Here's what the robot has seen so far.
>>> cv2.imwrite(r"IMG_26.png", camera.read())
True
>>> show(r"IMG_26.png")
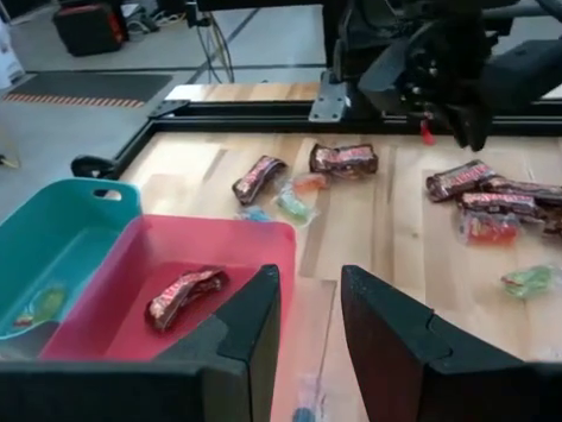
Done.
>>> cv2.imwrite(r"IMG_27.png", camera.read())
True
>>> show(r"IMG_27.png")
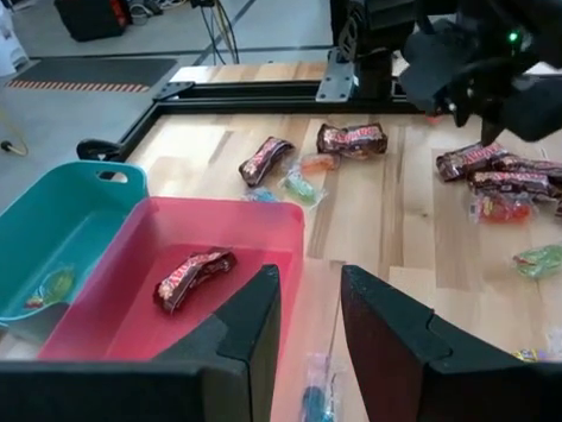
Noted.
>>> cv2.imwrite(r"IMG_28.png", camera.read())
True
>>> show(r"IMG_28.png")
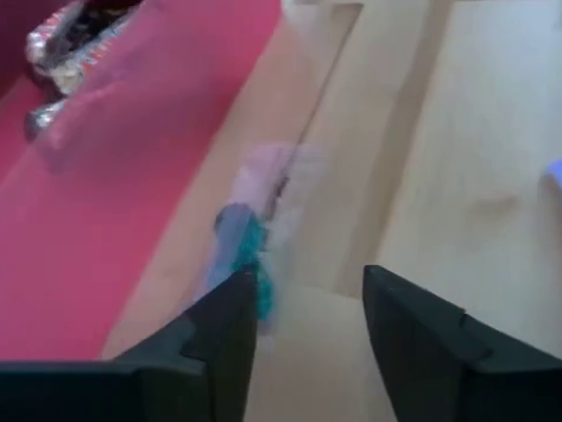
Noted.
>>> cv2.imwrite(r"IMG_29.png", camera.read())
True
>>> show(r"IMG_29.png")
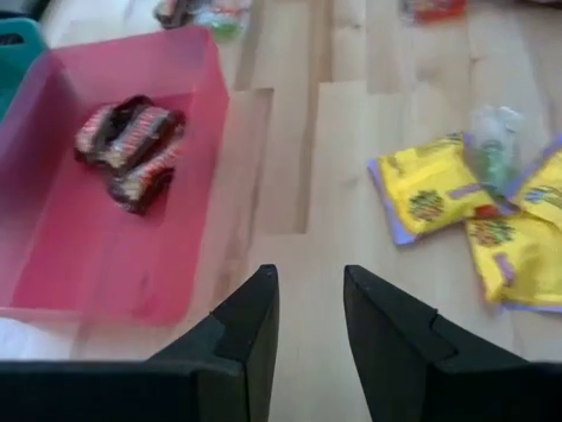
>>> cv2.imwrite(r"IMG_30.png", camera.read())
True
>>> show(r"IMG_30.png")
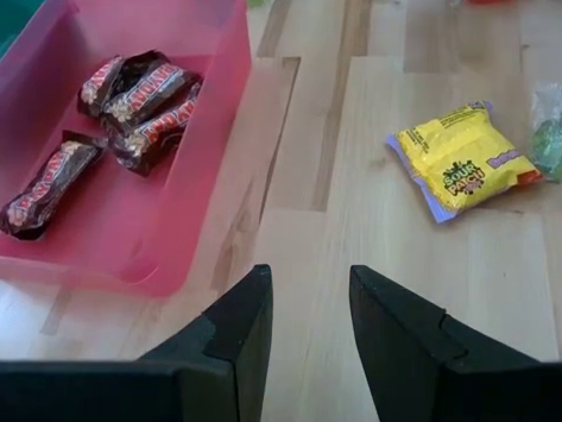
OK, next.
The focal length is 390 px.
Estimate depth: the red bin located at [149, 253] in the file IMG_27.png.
Roughly 43.1 cm from the viewpoint.
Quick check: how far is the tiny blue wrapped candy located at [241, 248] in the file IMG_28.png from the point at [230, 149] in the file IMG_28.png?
They're about 5.4 cm apart.
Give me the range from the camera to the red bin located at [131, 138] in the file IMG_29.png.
I'd estimate 35.2 cm.
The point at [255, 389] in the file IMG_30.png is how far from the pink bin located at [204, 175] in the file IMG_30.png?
~20.5 cm
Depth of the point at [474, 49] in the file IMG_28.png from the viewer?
The camera is 16.6 cm from the point at [474, 49] in the file IMG_28.png.
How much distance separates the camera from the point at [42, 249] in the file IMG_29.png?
34.0 cm, roughly.
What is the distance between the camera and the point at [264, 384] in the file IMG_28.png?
Roughly 11.7 cm from the viewpoint.
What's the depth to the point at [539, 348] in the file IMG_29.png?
Approximately 22.4 cm.
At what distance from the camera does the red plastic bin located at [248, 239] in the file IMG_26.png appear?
Roughly 40.6 cm from the viewpoint.
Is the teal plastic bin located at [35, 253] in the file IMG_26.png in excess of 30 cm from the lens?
Yes.
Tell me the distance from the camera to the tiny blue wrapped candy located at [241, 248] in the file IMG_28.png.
About 13.9 cm from the camera.
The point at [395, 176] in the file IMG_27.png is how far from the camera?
48.2 cm.
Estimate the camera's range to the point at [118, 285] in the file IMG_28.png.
I'd estimate 13.9 cm.
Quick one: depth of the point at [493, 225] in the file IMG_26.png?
The point at [493, 225] in the file IMG_26.png sits about 41.1 cm away.
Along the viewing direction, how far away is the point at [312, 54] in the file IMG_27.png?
285.9 cm or so.
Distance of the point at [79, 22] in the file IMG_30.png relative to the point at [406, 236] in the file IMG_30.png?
Just about 35.4 cm.
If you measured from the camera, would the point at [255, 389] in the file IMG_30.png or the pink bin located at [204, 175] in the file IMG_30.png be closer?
The point at [255, 389] in the file IMG_30.png is in front.
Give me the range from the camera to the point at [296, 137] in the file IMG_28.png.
Estimated at 16.6 cm.
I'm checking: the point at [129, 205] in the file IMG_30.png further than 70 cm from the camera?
No.
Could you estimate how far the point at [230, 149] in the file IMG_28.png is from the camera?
It's 17.3 cm away.
